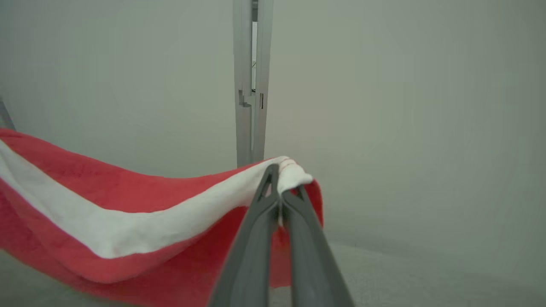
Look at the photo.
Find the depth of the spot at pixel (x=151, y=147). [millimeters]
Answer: Approx. 623 millimeters
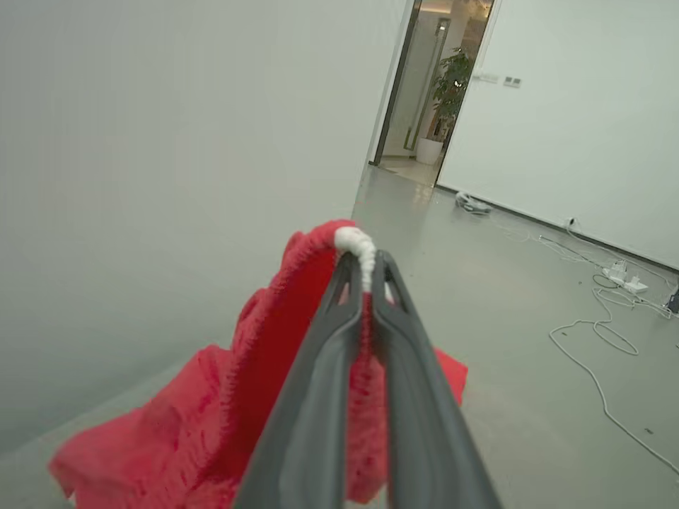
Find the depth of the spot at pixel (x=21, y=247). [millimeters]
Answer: Approx. 460 millimeters
